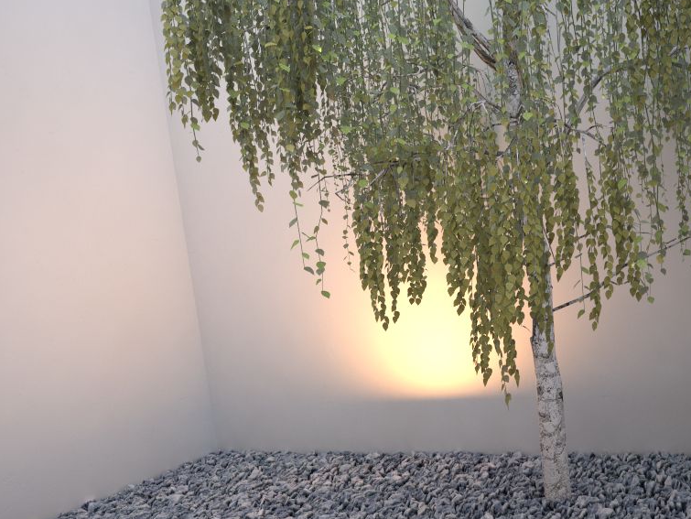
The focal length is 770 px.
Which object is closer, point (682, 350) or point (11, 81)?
point (682, 350)

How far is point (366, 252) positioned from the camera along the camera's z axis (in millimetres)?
2319

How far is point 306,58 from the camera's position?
2254mm

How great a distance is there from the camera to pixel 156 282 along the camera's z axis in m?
4.66

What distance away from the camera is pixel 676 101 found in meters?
2.14

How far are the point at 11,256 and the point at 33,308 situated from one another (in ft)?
0.81

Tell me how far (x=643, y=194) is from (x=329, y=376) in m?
1.98

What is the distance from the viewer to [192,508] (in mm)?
3816

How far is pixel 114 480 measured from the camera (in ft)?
14.2

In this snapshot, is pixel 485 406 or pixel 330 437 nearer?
pixel 485 406

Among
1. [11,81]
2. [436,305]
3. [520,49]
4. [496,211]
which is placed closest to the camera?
[520,49]

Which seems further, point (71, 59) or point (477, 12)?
point (71, 59)

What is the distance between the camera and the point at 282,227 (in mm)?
4415

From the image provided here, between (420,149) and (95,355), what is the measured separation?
2.59 m

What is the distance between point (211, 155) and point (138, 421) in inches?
57.2

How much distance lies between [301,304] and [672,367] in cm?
205

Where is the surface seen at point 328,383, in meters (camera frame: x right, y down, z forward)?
(-0.08, 0.66, 4.34)

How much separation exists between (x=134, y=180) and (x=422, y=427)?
6.58ft

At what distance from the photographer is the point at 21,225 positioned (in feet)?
13.6

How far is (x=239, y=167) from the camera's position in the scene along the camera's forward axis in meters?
4.55

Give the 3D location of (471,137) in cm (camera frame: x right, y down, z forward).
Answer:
(32, -33, 208)

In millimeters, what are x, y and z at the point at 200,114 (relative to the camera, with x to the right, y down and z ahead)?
(-746, -767, 4668)

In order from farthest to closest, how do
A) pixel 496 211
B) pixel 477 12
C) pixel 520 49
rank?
pixel 477 12 → pixel 496 211 → pixel 520 49
